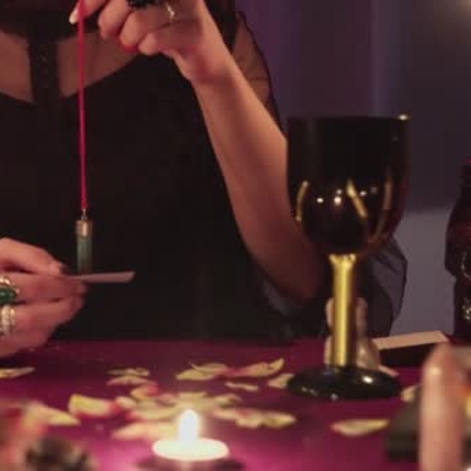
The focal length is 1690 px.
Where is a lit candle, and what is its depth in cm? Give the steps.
Location: (190, 444)
Endpoints: (154, 442), (227, 451)
Size in pixels = √((227 − 154)² + (451 − 442)²) = 74 px
Physical size ≈ 4.2 cm
Depth = focal length × physical size / size in pixels = 1690 × 4.2 / 74 = 95.9 cm
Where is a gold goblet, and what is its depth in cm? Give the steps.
Location: (346, 227)
Endpoints: (343, 398), (349, 117)
Size in pixels = √((349 − 343)² + (398 − 117)²) = 281 px
Physical size ≈ 17.8 cm
Depth = focal length × physical size / size in pixels = 1690 × 17.8 / 281 = 107.1 cm
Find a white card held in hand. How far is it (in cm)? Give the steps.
Location: (106, 277)
Endpoints: (72, 277), (134, 276)
Size in pixels = √((134 − 72)² + (277 − 276)²) = 62 px
Physical size ≈ 4.2 cm
Depth = focal length × physical size / size in pixels = 1690 × 4.2 / 62 = 114.5 cm
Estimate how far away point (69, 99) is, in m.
1.581
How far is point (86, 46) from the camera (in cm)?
161.2
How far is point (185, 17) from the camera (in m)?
1.289
